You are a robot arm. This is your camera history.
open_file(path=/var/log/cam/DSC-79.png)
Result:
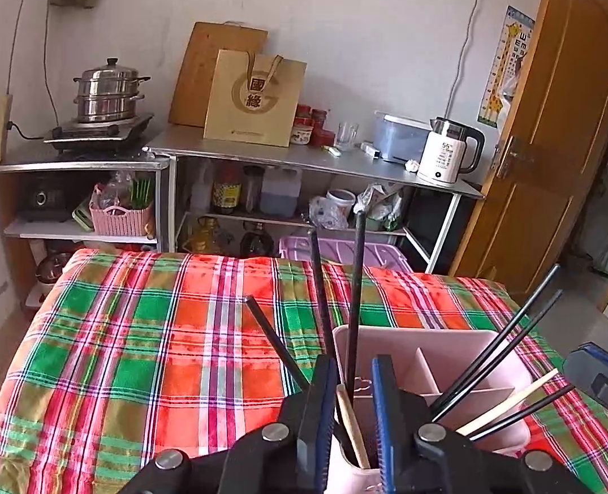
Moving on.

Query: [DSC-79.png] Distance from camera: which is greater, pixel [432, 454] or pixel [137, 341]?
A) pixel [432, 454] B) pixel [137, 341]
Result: B
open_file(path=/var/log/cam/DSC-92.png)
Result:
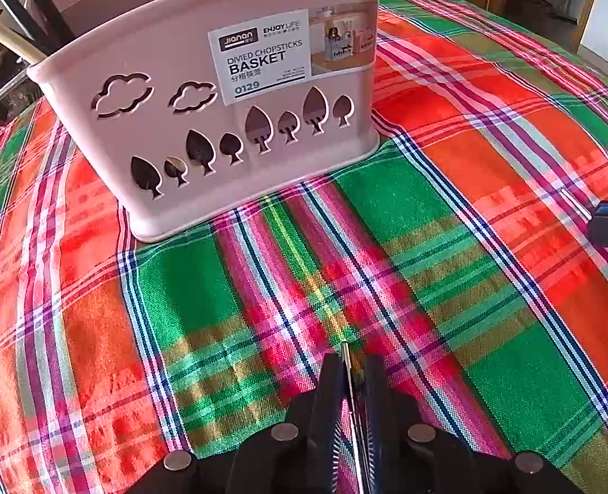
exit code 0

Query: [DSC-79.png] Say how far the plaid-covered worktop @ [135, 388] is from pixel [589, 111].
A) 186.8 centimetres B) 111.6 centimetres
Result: A
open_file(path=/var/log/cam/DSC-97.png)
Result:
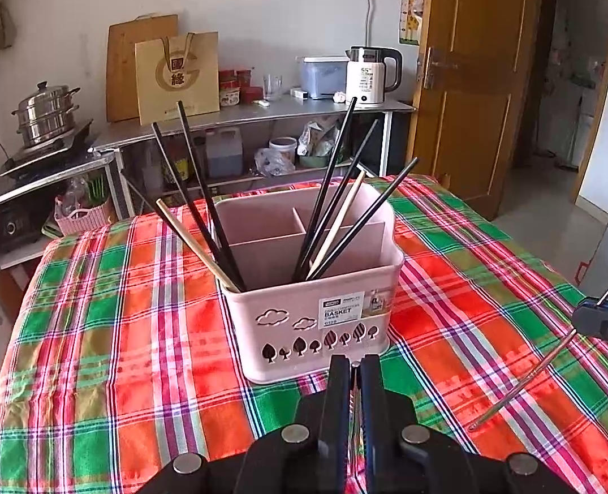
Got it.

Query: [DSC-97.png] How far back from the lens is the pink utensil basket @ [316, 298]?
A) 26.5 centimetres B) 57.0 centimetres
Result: A
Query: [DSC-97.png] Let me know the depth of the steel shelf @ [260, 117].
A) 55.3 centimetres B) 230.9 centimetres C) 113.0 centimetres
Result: C
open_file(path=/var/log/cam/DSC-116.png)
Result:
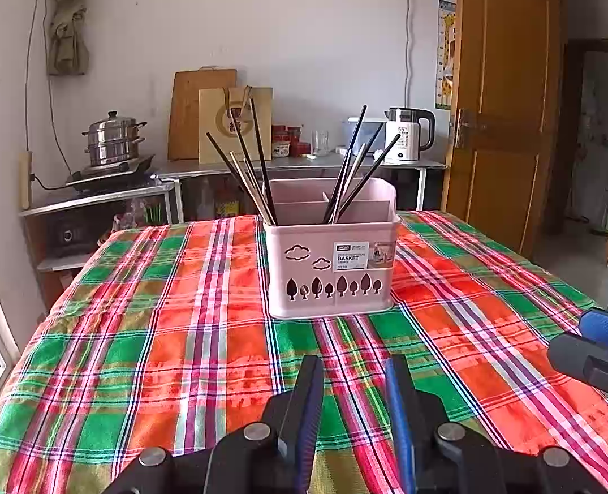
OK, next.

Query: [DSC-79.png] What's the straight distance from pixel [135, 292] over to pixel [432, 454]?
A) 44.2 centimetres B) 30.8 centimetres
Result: A
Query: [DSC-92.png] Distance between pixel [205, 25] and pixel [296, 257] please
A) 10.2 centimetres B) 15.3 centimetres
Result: A
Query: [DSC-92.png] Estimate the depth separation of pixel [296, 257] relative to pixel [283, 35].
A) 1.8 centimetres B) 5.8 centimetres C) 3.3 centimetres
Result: C
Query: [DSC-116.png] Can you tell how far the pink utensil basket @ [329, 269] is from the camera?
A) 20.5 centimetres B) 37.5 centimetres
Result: B
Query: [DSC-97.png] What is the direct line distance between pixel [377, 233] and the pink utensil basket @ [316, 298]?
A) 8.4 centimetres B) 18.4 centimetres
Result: A
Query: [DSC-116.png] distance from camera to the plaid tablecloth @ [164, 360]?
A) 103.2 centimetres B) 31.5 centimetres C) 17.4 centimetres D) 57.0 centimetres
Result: B
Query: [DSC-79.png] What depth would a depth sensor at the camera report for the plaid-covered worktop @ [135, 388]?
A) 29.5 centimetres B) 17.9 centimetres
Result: A
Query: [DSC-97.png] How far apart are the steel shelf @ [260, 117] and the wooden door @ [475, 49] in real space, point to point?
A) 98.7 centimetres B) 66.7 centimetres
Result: A
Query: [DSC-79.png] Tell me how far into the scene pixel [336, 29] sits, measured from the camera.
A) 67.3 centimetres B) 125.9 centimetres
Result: B
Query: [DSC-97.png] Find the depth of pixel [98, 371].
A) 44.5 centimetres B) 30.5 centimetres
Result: B
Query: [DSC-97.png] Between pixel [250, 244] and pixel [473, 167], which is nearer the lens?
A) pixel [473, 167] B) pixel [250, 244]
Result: B
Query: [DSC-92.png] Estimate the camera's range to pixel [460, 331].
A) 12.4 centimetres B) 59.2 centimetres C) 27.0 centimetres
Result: A
